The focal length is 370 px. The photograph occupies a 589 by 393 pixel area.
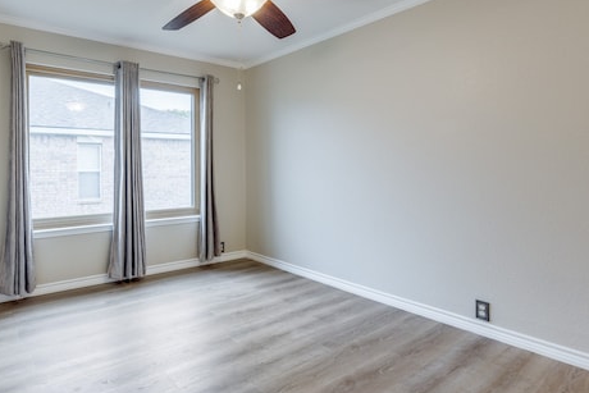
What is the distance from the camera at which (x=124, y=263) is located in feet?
12.4

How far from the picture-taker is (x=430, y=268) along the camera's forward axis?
3196 millimetres

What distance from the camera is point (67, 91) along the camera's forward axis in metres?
3.42

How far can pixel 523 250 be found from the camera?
2728 mm

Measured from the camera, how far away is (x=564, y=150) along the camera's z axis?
2515 millimetres

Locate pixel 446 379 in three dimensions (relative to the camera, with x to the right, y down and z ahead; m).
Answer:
(0.87, 1.06, 2.38)

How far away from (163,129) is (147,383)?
2.86 metres

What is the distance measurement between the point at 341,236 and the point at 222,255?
5.69ft

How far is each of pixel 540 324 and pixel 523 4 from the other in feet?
6.98

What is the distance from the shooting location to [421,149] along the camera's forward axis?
3.16 meters

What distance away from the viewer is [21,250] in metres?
3.11

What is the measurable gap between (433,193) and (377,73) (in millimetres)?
1187

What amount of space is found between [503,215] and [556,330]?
2.50 feet

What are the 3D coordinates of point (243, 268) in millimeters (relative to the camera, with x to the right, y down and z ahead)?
(-639, 864, 4522)

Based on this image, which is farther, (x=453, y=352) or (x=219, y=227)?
(x=219, y=227)

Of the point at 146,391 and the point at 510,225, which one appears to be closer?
the point at 146,391

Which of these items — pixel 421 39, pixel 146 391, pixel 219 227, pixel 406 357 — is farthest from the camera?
pixel 219 227

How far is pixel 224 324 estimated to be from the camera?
117 inches

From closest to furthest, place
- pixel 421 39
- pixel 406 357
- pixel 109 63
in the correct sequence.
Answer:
pixel 406 357 → pixel 421 39 → pixel 109 63

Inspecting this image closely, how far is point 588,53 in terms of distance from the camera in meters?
2.38

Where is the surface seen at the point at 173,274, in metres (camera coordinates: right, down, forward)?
(-1.41, 0.89, 4.18)

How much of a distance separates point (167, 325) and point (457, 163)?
258cm

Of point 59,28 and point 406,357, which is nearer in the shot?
point 406,357
